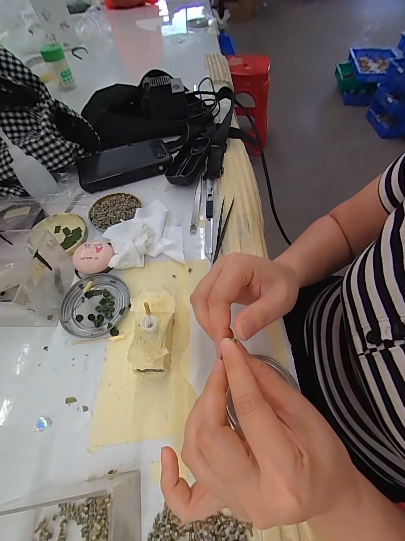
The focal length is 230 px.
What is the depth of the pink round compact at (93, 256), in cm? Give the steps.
Edges: (72, 254), (114, 254)
Physical span parallel to the image plane ≈ 5.4 cm
Apparent span = 114 - 72 = 42 px
Depth = focal length · physical span / apparent span = 230 · 5.4 / 42 = 29.6 cm
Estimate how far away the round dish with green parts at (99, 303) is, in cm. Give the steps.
Edges: (60, 306), (130, 306)
Physical span parallel to the image plane ≈ 8.4 cm
Apparent span = 130 - 60 = 70 px
Depth = focal length · physical span / apparent span = 230 · 8.4 / 70 = 27.6 cm
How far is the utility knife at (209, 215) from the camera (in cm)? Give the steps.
Edges: (208, 180), (208, 259)
Physical span parallel to the image plane ≈ 11.9 cm
Apparent span = 259 - 180 = 79 px
Depth = focal length · physical span / apparent span = 230 · 11.9 / 79 = 34.6 cm
